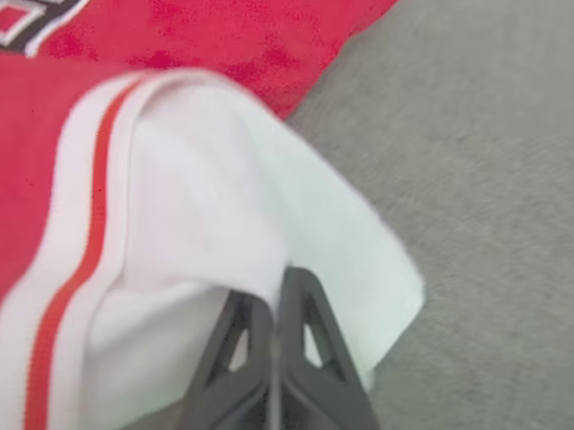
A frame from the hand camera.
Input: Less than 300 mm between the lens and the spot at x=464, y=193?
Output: Yes
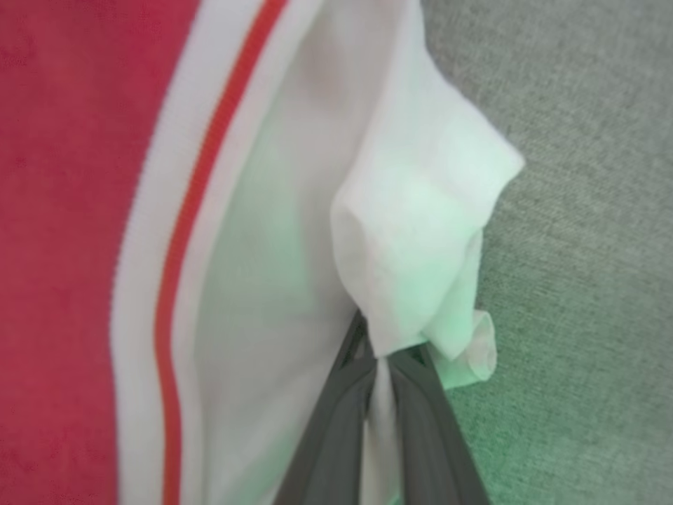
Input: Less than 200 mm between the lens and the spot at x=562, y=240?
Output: Yes
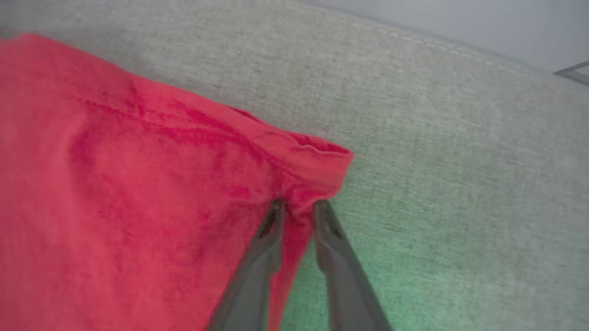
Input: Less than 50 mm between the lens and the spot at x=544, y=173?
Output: No
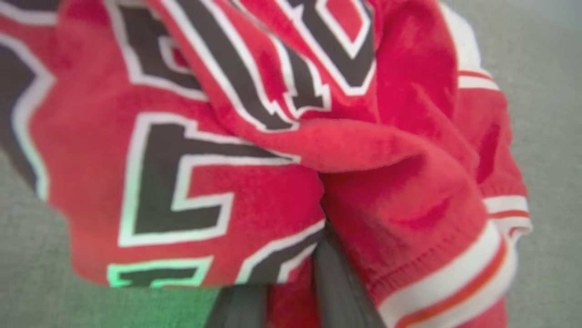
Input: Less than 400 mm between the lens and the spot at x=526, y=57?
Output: Yes
